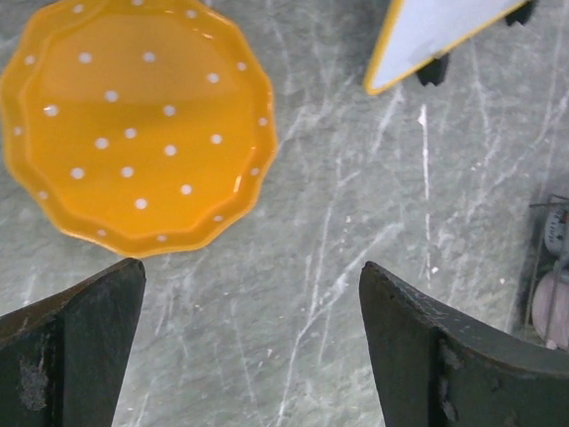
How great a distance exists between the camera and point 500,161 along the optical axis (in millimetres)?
504

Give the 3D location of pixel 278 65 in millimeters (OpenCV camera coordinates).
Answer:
(-6, -128, 371)

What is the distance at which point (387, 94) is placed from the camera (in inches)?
16.74

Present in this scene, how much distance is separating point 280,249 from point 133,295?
10.05 inches

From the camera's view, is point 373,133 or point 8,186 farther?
point 373,133

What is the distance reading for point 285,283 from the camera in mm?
391

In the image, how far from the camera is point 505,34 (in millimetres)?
492

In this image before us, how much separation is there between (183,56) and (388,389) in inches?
11.27

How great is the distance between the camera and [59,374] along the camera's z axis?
8.8 cm

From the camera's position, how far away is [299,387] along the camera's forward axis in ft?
1.332

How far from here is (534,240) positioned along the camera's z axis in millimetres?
542

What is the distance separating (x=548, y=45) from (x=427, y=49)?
0.241m

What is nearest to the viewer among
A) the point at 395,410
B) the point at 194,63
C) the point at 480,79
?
the point at 395,410

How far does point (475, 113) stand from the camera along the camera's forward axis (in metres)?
0.481

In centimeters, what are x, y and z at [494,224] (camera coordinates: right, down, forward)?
(24.5, 1.3, 50.8)

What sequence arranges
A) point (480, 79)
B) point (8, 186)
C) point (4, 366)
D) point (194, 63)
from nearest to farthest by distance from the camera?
point (4, 366) < point (8, 186) < point (194, 63) < point (480, 79)

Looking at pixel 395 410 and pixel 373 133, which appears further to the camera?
pixel 373 133

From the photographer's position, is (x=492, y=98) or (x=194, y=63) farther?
(x=492, y=98)

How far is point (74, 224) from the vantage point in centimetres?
29.1

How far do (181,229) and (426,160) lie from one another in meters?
0.268

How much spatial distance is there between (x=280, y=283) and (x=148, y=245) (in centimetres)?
12.8

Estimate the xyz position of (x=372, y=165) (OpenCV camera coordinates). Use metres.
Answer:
(0.086, -0.046, 0.424)

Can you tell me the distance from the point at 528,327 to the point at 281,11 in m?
0.469
